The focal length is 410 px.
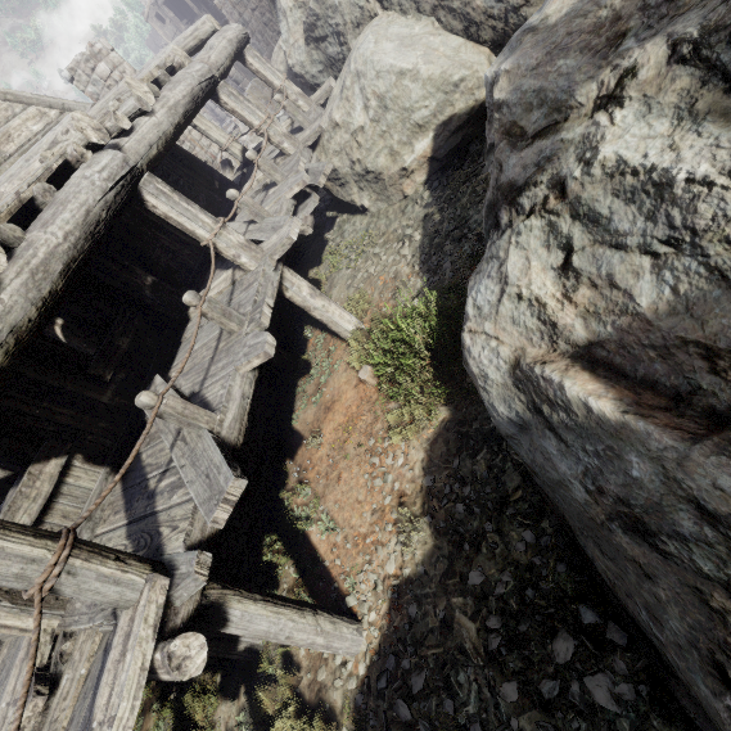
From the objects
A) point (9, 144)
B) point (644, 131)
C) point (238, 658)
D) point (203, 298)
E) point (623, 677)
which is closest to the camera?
point (644, 131)

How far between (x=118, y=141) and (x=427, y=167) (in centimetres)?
514

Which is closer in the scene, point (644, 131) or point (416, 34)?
point (644, 131)

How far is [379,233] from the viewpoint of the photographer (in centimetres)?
870

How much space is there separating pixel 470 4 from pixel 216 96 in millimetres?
4924

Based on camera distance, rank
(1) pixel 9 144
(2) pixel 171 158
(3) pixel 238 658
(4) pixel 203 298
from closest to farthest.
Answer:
1. (4) pixel 203 298
2. (3) pixel 238 658
3. (1) pixel 9 144
4. (2) pixel 171 158

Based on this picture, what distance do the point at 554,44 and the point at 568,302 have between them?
1696 mm

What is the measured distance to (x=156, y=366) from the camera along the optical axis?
673 centimetres

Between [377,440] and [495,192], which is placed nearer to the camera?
[495,192]

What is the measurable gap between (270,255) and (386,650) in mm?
5317

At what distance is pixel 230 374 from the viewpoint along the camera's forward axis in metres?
4.89

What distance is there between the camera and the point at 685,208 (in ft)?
6.00

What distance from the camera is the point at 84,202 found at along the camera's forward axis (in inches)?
184

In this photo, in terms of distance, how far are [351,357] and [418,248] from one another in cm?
232

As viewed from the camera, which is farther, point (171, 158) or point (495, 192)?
point (171, 158)

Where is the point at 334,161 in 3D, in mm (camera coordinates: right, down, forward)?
(-653, -4343, 8927)

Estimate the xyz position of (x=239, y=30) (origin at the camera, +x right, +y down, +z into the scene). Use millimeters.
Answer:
(-2891, -7697, 9759)

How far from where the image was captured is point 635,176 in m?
2.04

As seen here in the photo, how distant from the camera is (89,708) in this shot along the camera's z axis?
11.0 ft

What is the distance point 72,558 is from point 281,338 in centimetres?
663

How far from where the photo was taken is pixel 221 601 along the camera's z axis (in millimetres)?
3698

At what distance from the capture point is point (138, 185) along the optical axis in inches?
214

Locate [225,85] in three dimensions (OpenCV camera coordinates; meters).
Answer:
(-2.74, -5.48, 8.30)
